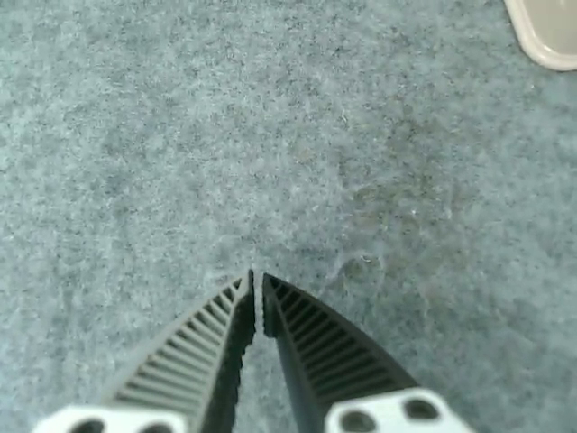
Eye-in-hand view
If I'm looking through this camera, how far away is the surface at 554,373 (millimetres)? 156
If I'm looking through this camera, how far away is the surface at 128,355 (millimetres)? 158
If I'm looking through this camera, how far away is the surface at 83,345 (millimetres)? 160
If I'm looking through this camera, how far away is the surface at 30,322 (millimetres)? 162
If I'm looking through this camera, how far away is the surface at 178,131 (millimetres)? 185
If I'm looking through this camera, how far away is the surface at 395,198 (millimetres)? 176
